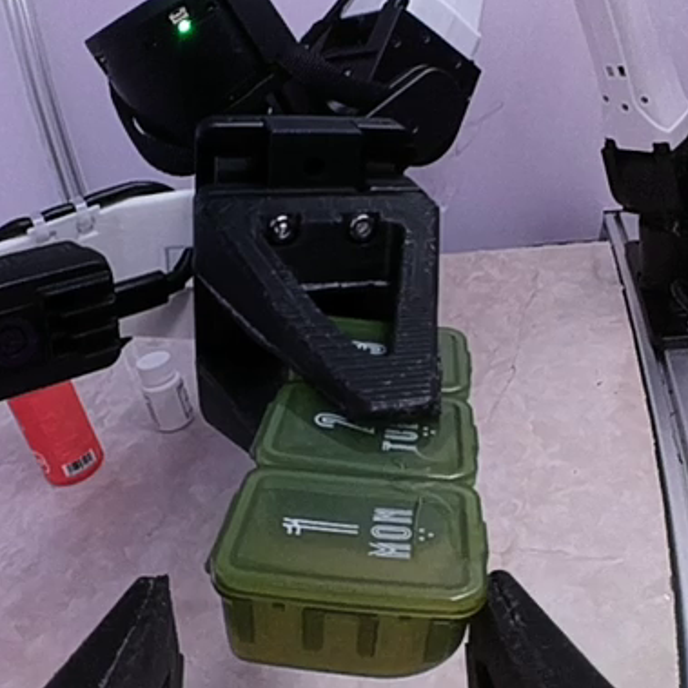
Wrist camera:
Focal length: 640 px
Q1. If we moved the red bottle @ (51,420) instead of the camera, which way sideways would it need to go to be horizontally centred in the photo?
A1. Right.

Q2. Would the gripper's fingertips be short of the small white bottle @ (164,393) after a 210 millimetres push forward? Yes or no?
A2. Yes.

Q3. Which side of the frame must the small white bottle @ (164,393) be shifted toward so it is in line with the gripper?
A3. Right.

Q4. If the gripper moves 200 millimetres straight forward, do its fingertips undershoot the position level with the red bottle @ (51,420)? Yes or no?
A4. Yes.

